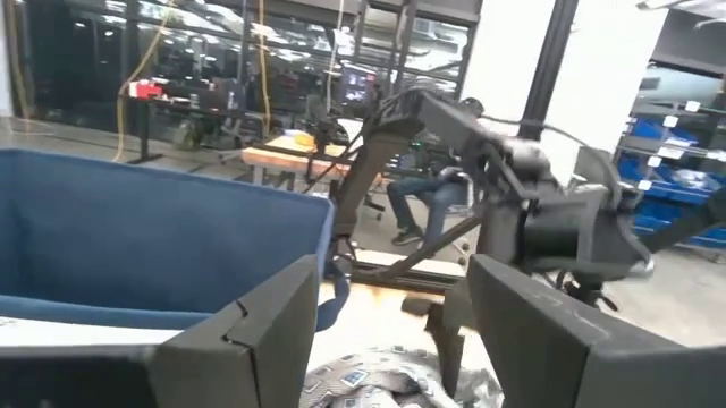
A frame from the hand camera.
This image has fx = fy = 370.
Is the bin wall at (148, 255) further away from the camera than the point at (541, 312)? yes
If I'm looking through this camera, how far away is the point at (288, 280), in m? 0.086 meters
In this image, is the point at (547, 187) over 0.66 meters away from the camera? no
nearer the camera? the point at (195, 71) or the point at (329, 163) the point at (329, 163)
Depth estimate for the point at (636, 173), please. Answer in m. 4.138 meters
